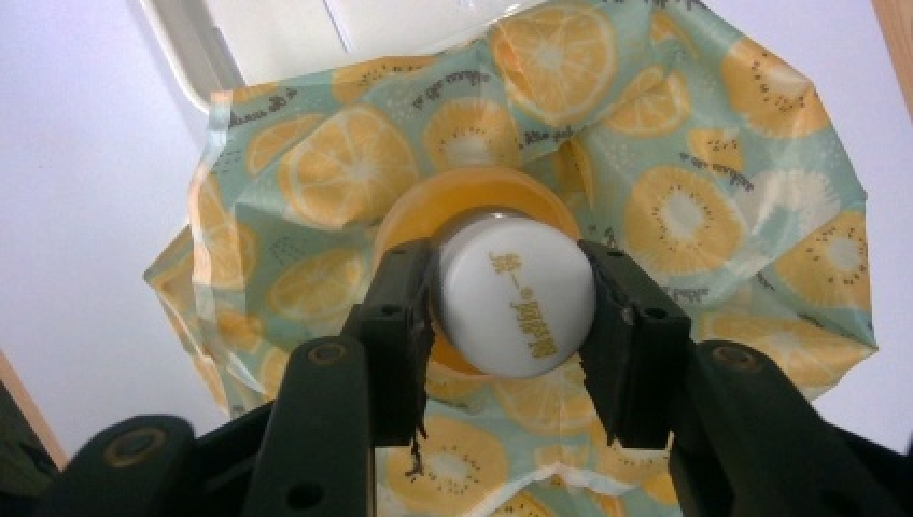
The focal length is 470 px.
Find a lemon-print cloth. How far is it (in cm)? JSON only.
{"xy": [619, 98], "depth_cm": 19.4}
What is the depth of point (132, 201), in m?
0.230
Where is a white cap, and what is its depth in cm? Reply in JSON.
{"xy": [515, 289], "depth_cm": 9.0}
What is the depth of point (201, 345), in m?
0.199
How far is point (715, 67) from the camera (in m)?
0.189
